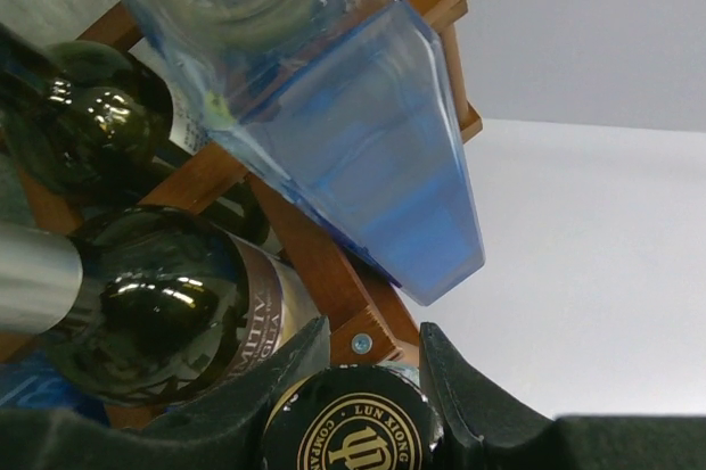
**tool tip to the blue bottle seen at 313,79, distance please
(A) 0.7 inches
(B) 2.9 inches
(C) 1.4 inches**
B

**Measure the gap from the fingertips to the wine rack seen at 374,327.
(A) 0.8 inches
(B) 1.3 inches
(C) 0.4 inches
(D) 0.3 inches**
B

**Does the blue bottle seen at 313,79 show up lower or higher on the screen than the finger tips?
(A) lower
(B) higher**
B

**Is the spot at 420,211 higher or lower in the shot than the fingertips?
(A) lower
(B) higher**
B

